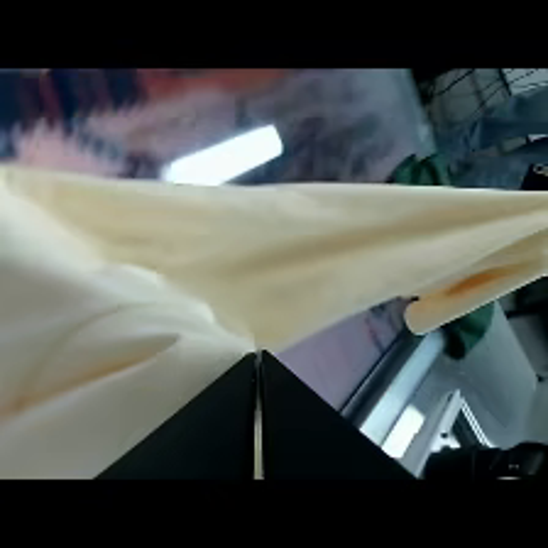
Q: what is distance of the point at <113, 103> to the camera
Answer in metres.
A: 0.618 m, roughly.
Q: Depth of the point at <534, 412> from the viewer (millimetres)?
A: About 1123 mm.
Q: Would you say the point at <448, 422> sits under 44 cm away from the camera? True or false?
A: false
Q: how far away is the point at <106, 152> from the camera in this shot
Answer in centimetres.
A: About 59.2 cm from the camera.
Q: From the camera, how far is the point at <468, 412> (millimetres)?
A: It's roughly 920 mm from the lens.
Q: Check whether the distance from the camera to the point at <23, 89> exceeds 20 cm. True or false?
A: true
